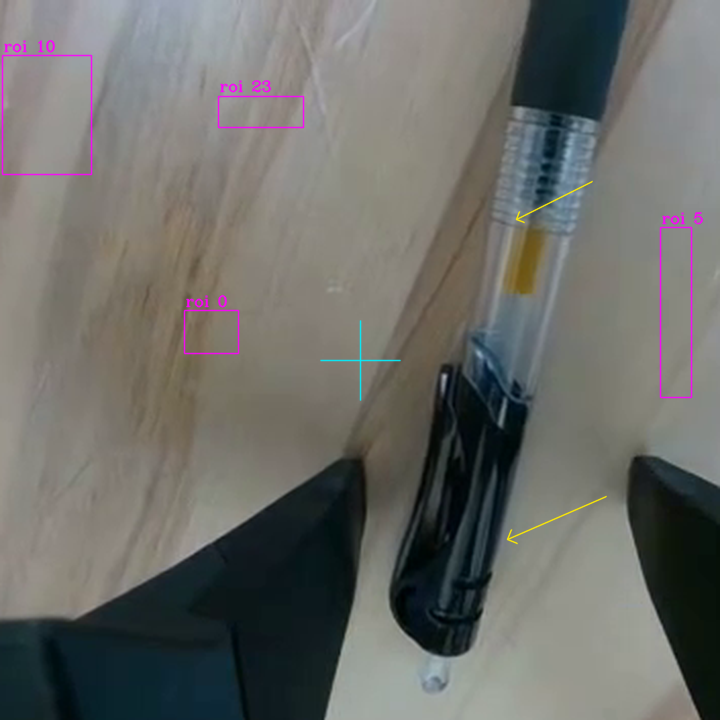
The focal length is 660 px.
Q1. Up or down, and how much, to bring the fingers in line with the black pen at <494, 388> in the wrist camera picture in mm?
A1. Up 23 millimeters

